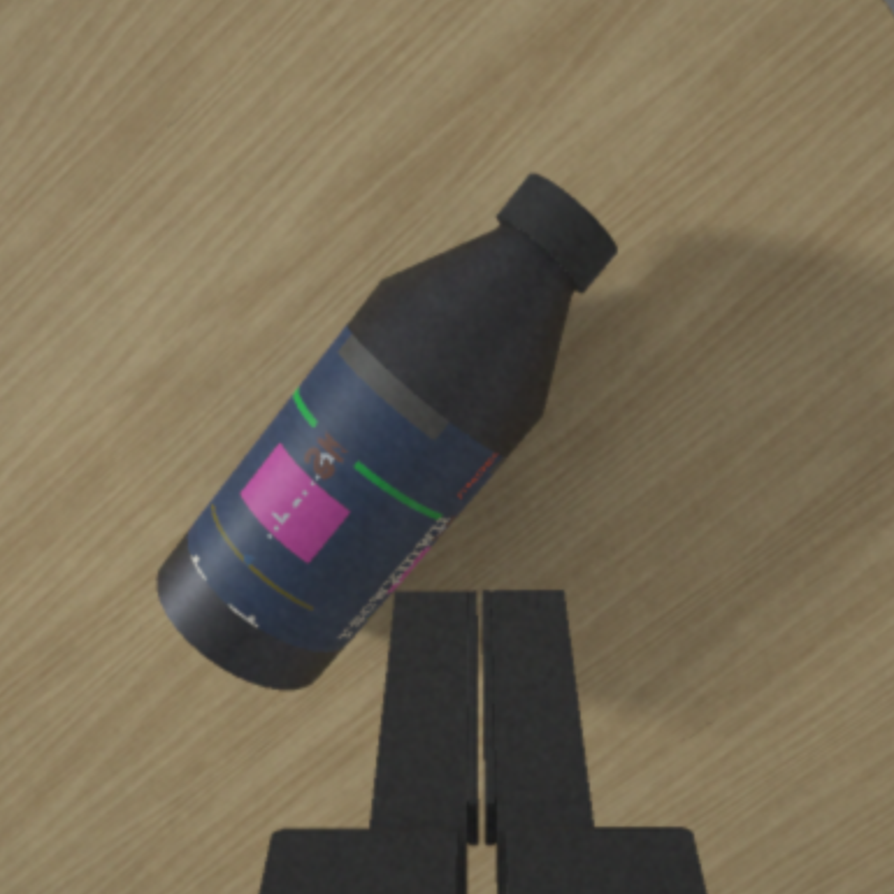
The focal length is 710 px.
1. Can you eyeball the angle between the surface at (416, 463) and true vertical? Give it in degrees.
About 69 degrees
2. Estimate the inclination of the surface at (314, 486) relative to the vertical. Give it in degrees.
About 79 degrees
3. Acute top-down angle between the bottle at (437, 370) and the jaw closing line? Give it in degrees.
About 50 degrees
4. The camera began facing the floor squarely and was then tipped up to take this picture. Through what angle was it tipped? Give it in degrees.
About 9 degrees
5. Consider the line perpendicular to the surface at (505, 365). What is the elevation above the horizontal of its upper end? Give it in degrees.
About 53 degrees
